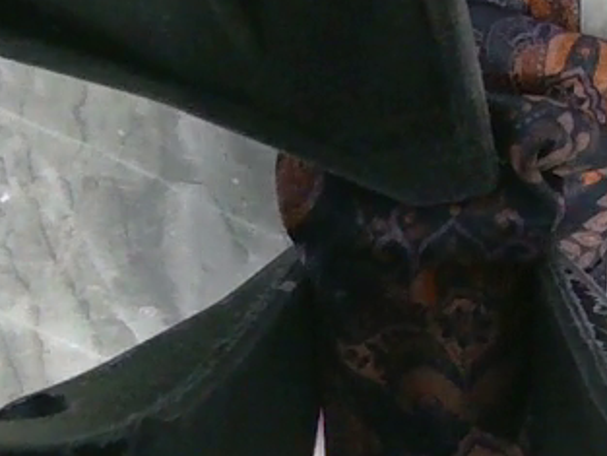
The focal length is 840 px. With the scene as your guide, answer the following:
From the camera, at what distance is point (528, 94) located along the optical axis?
123mm

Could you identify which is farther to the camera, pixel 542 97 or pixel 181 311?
pixel 181 311

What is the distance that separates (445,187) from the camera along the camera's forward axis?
4.11 inches

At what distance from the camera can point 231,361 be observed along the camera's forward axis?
9.2 cm

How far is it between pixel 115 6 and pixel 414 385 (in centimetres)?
6.9

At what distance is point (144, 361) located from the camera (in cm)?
9.5

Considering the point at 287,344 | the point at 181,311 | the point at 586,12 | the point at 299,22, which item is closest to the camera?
the point at 299,22

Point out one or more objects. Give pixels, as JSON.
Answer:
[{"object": "tie", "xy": [429, 433]}]

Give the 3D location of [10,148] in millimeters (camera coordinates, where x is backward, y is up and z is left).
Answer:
(-163, 15, 52)

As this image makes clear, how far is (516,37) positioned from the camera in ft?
0.390

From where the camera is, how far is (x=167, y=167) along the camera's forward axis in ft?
0.521

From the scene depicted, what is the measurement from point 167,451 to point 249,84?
0.139ft

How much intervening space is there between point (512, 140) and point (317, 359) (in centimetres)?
4.3

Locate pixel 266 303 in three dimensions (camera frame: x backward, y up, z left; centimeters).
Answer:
(-11.1, -0.9, 0.4)

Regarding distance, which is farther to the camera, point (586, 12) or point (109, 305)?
point (109, 305)

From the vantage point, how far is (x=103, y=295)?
165 mm

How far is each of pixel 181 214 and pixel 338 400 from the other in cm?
4.9

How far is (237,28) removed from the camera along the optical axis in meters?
0.089
